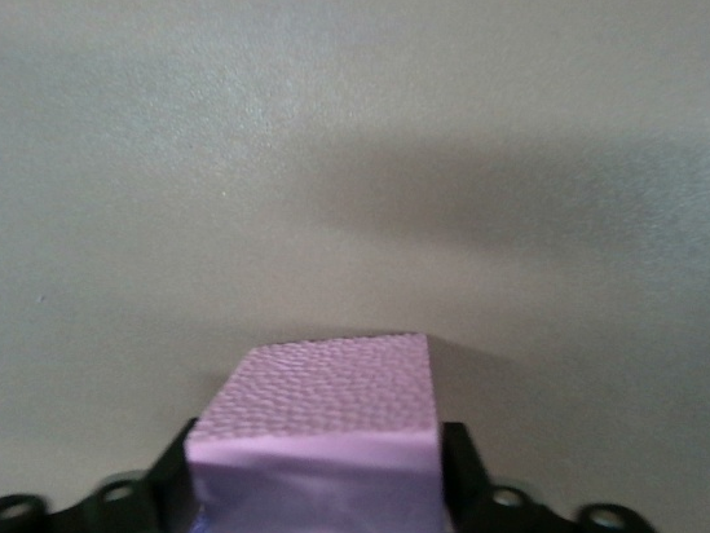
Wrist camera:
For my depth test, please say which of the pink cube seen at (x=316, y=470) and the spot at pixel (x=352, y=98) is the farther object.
the spot at pixel (x=352, y=98)
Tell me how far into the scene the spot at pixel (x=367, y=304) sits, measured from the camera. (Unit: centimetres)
16.7 cm
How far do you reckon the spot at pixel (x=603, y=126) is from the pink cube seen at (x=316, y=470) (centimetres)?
12.6 cm
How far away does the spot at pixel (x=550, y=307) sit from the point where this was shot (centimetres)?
16.2 cm
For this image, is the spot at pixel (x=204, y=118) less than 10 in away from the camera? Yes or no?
yes
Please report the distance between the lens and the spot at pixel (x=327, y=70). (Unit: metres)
0.152 m
